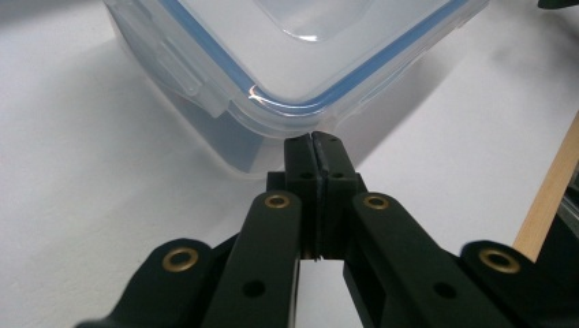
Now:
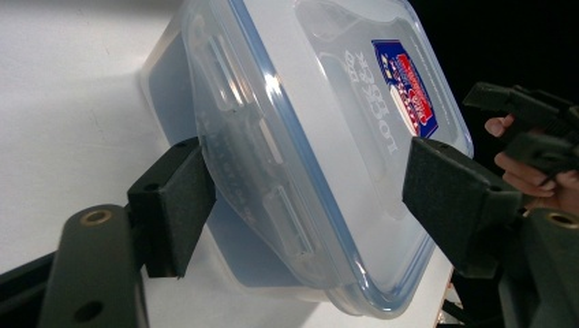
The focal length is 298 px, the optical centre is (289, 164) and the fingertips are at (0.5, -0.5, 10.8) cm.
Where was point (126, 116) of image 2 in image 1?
[116, 68]
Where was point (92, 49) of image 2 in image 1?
[82, 30]
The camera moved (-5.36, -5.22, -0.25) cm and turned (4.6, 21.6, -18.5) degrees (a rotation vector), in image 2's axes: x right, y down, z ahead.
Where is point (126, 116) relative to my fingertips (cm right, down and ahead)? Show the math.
Match in image 1: (116, 68)
Lens distortion: small
Corrected for the turn = (116, 68) rotated by (-4.6, -21.6, 18.5) degrees = (-17, -20)
Parallax in x = -17 - 126 = -143 px
Pixels from centre = -17 - 289 = -306 px
Depth = (focal length × move right - pixels from centre × move ahead) / parallax = (298 × (-5.36) - (-306) × (-0.25)) / (-143) = (-1597.28 - 76.5) / (-143) = -1673.78 / (-143) = 11.7 cm
Right of the camera = (x - centre x) × depth / focal length = (126 - 289) × 11.7 / 298 = -6.4 cm
Down from the camera = (y - centre y) × depth / focal length = (116 - 164) × 11.7 / 298 = -1.9 cm
Offset = (right, down, depth) - fingertips = (-6.4, -1.9, 11.7) - (0.5, -0.5, 10.8) = (-6.9, -1.4, 0.9) cm
Would closing now pinch that exact spot? no
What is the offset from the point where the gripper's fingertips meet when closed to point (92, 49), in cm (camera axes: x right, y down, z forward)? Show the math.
Match in image 1: (82, 30)
Lens distortion: small
Corrected for the turn = (82, 30) rotated by (-4.6, -21.6, 18.5) degrees = (-51, -89)
Parallax in x = -51 - 92 = -143 px
Pixels from centre = -51 - 289 = -340 px
Depth = (focal length × move right - pixels from centre × move ahead) / parallax = (298 × (-5.36) - (-340) × (-0.25)) / (-143) = (-1597.28 - 85) / (-143) = -1682.28 / (-143) = 11.8 cm
Right of the camera ≈ -8.0 cm
Down from the camera ≈ -4.6 cm
Offset = (right, down, depth) - fingertips = (-8.0, -4.6, 11.8) - (0.5, -0.5, 10.8) = (-8.5, -4.1, 1.0) cm
Would closing now pinch that exact spot? no
